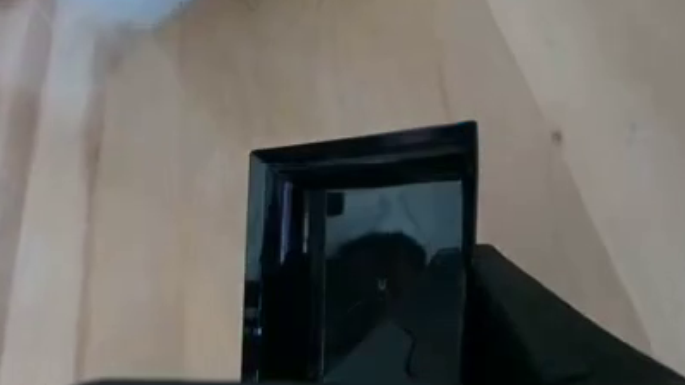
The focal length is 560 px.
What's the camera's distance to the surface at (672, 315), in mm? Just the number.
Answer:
125
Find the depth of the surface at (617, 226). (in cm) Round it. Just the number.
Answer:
14
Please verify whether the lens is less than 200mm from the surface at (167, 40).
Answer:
No.
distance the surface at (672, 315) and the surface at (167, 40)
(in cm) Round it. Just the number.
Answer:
25
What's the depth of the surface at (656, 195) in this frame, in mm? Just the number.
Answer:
137
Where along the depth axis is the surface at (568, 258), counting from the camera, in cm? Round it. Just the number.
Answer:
14
